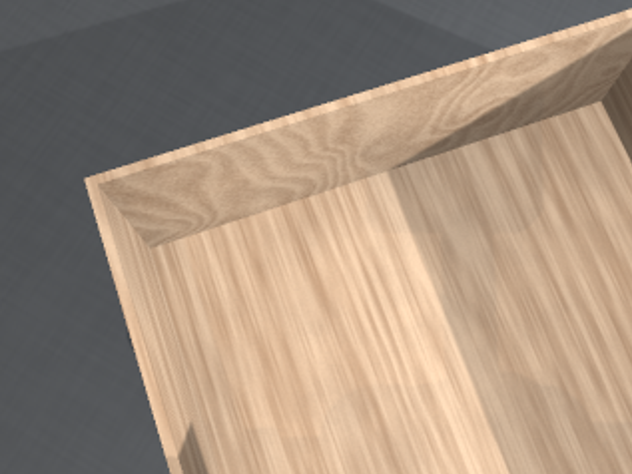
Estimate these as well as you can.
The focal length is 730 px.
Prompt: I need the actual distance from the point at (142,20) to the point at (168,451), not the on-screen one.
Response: Around 7.3 in

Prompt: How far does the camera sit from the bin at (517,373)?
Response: Around 10.0 in

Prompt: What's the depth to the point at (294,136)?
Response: Around 8.9 in

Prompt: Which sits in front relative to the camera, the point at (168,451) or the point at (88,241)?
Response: The point at (168,451)

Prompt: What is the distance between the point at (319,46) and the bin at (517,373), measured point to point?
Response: Around 5.9 in

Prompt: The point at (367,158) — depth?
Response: Around 10.3 in

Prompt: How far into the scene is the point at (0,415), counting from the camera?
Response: Around 10.2 in

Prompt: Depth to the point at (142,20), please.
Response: Around 12.1 in

